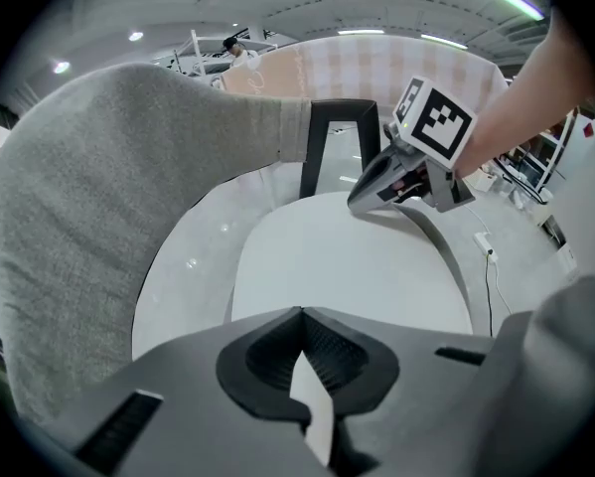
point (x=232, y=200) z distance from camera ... 115.8cm.
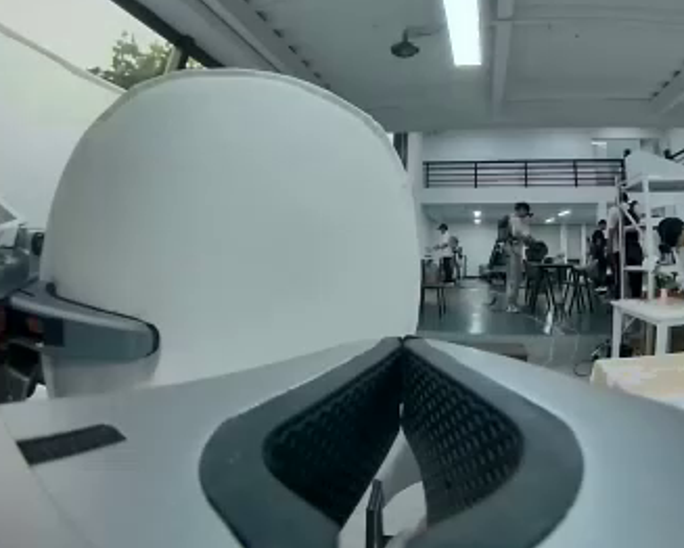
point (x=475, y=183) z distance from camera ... 442.2cm.
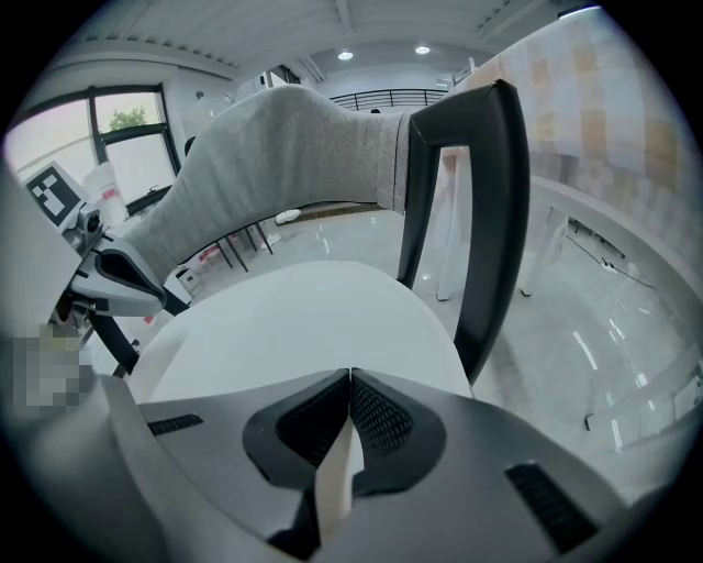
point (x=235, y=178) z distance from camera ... 25.9cm.
